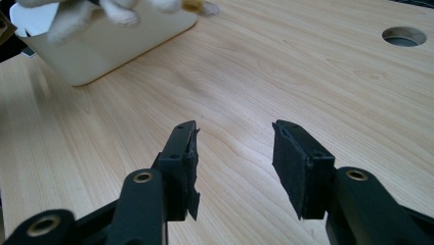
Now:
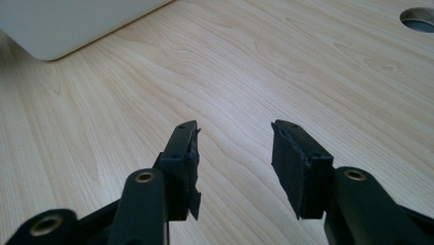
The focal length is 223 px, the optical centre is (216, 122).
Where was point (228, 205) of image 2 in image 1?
[243, 197]
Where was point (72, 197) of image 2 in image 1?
[105, 197]
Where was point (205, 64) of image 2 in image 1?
[215, 82]
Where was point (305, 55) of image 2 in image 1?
[302, 70]
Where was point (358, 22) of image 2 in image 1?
[346, 41]
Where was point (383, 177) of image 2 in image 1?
[377, 167]
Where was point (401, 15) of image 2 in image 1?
[383, 34]
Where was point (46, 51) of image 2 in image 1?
[78, 77]
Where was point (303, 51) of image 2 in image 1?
[300, 67]
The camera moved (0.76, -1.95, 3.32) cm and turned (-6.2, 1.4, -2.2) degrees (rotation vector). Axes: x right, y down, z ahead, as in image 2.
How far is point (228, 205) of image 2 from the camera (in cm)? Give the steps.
Match in image 1: (243, 197)
Lens distortion: small
Corrected for the turn = (243, 197) rotated by (6.2, -1.4, 2.2) degrees = (234, 172)
Disparity in y = 172 − 205 = -33 px
Pixels from centre = 172 − 122 = 50 px
Depth = (focal length × move down − pixels from centre × move ahead) / disparity = (223 × (-1.95) − 50 × 3.32) / (-33) = (-434.85 − 166) / (-33) = -600.85 / (-33) = 18.2 cm
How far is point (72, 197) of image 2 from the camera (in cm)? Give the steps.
Match in image 1: (105, 197)
Lens distortion: small
Corrected for the turn = (105, 197) rotated by (6.2, -1.4, 2.2) degrees = (99, 167)
Disparity in y = 167 − 197 = -30 px
Pixels from centre = 167 − 122 = 45 px
Depth = (focal length × move down − pixels from centre × move ahead) / disparity = (223 × (-1.95) − 45 × 3.32) / (-30) = (-434.85 − 149.4) / (-30) = -584.25 / (-30) = 19.5 cm
